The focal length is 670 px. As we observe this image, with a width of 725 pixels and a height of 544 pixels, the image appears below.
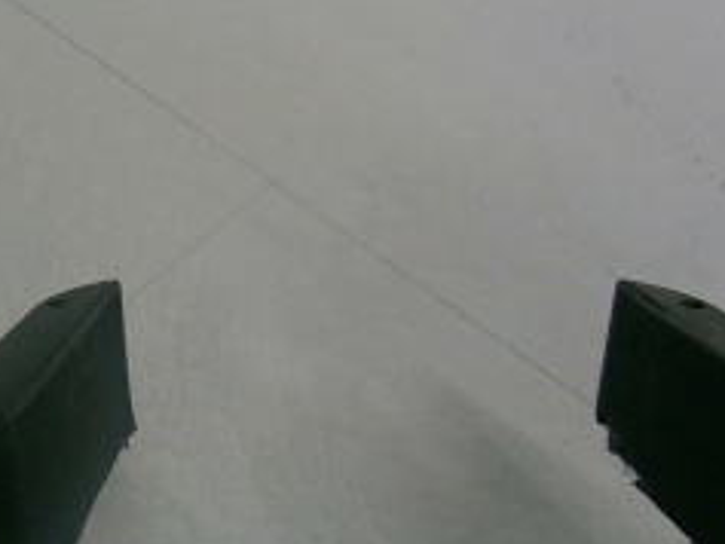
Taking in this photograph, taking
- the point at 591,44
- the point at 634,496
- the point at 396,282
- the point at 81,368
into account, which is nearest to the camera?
the point at 81,368

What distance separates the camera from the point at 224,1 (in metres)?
0.21

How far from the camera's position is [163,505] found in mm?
122

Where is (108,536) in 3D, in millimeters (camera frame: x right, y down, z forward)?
(-47, 49, 119)

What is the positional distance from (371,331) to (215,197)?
0.05 metres

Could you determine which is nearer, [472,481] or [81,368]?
[81,368]

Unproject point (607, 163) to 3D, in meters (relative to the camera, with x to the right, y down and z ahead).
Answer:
(0.061, -0.027, 0.174)

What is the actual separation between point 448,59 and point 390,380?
0.10 meters

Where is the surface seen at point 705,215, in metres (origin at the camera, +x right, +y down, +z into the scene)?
(0.081, -0.013, 0.166)

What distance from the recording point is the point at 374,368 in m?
0.14

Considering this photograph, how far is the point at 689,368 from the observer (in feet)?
0.27

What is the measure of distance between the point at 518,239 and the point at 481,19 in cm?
8.2

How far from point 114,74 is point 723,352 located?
17.0cm

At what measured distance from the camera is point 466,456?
0.427ft

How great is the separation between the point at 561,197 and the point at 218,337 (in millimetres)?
90

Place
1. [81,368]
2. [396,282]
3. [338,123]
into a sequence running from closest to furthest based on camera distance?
[81,368], [396,282], [338,123]

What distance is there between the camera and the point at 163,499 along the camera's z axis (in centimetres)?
12.3

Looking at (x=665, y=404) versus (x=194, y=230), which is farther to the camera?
(x=194, y=230)

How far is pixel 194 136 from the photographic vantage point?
175mm

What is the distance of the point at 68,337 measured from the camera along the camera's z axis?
0.247ft

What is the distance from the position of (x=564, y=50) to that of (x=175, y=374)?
143 mm

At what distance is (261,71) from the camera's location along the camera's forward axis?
7.46 inches

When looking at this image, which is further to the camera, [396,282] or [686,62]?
[686,62]
